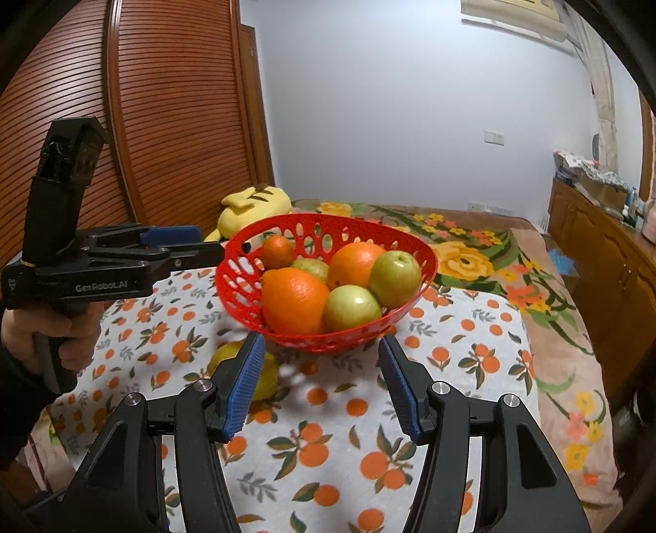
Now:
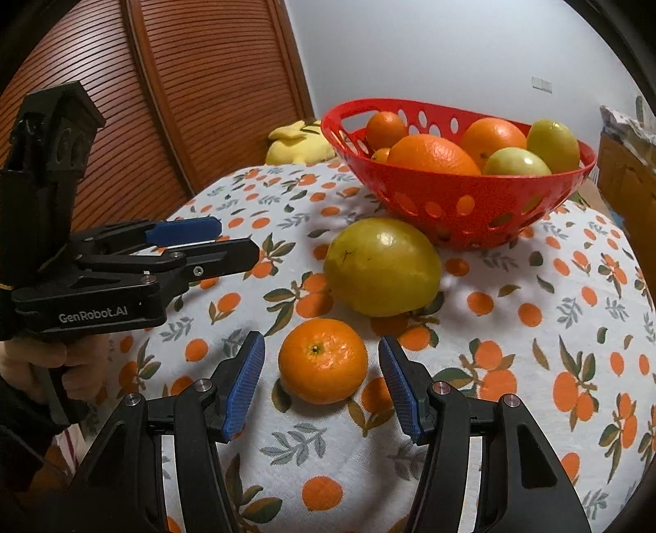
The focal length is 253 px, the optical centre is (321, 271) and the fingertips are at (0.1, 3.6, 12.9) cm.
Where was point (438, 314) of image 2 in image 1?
[281, 402]
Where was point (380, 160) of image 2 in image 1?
[265, 282]
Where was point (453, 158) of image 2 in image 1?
[306, 292]
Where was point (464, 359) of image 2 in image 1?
[293, 433]
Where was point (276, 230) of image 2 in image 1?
[197, 325]
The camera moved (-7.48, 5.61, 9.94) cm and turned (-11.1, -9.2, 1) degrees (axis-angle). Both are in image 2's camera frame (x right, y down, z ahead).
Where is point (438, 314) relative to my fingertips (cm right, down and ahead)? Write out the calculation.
In image 1: (281, 402)
Lens distortion: too large to triangulate
Estimated depth ≈ 15.3 cm
Right of the camera ≈ 7.7 cm
Down from the camera ≈ 2.8 cm
Offset = (right, down, depth) − fingertips = (7.7, 2.8, 15.3) − (0.1, 3.6, 12.9) = (7.6, -0.8, 2.4) cm
Between the fingers? no
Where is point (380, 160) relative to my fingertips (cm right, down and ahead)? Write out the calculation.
In image 1: (265, 282)
Lens distortion: too large to triangulate
Estimated depth ≈ 21.3 cm
Right of the camera ≈ 5.4 cm
Down from the camera ≈ -10.2 cm
Offset = (right, down, depth) − fingertips = (5.4, -10.2, 21.3) − (0.1, 3.6, 12.9) = (5.3, -13.8, 8.4) cm
Between the fingers? no
